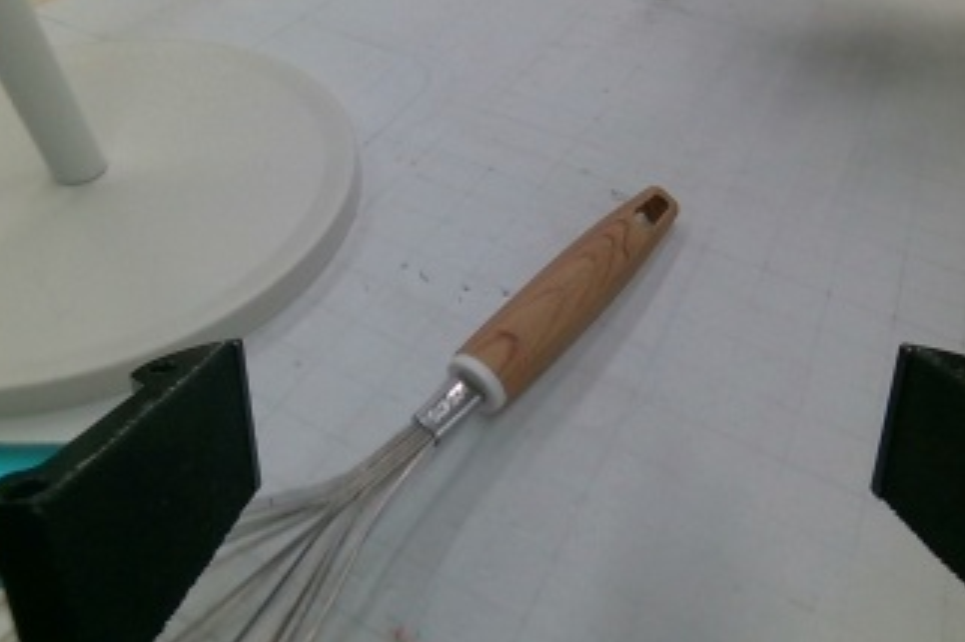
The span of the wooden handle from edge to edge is twenty-five millimetres.
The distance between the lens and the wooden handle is one hundred ninety-six millimetres.
